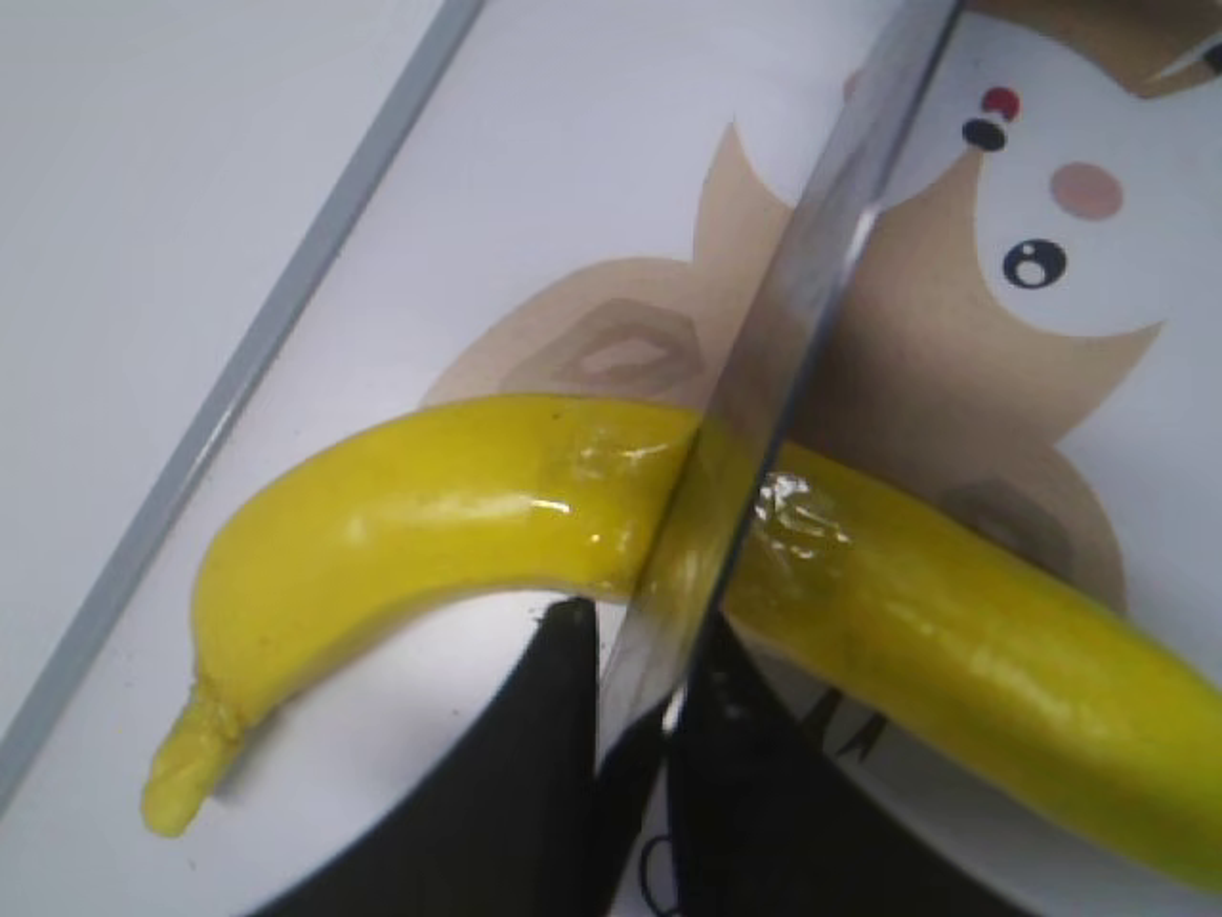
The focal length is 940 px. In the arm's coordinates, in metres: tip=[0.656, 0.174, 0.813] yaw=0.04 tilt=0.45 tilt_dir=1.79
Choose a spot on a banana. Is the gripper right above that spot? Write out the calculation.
Banana: at (421, 516)
Where the gripper would land: (650, 643)
Error right in the image ≈ -0.034 m
Error up in the image ≈ 0.023 m
Image right, in the arm's axes = (cos(yaw), sin(yaw)) = (cos(0.04), sin(0.04)) = (0.999, 0.040)
Image up, in the arm's axes = (-sin(yaw), cos(yaw)) = (-0.040, 0.999)
Move = error right * image right + error up * image up = -0.034 * (0.999, 0.040) + 0.023 * (-0.040, 0.999) = (-0.035, 0.022) m
Goal = tip + move = (0.656, 0.174) + (-0.035, 0.022) = (0.621, 0.196) m
Distance to move = sqrt((-0.035)^2 + 0.022^2) = 0.041 m
Lined up (within 0.02 m)? 0.041 >= 0.02, so no
